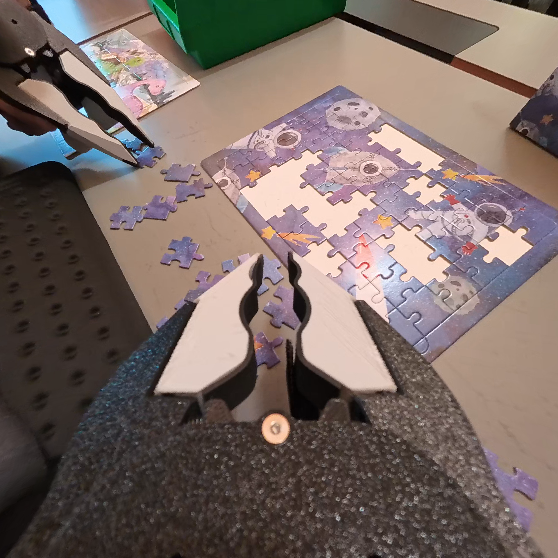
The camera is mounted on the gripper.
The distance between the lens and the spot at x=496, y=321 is 0.171 m.
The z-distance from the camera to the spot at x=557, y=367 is 0.155 m.
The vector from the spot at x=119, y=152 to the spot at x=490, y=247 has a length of 0.382 m.
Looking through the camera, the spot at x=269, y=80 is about 0.335 m away.
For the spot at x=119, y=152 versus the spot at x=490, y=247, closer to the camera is the spot at x=490, y=247.
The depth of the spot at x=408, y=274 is 0.193 m.
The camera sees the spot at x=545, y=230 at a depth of 0.196 m.
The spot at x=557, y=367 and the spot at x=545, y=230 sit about 0.114 m from each other.
